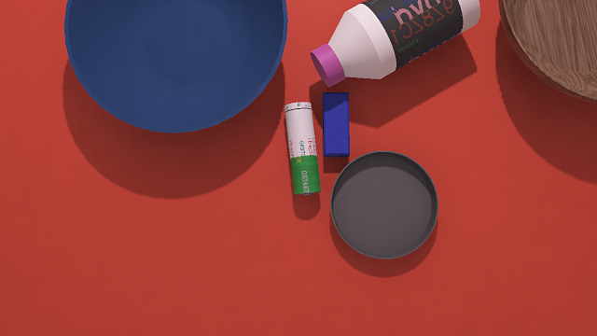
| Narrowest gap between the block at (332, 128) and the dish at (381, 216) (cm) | 0.4 |
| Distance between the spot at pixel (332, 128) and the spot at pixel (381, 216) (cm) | 7.9 |
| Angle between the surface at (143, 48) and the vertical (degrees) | 84 |
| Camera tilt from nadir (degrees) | 6 |
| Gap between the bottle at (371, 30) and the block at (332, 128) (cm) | 0.6 |
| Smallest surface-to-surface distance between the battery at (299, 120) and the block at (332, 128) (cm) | 0.5 |
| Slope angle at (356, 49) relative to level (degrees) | 35 |
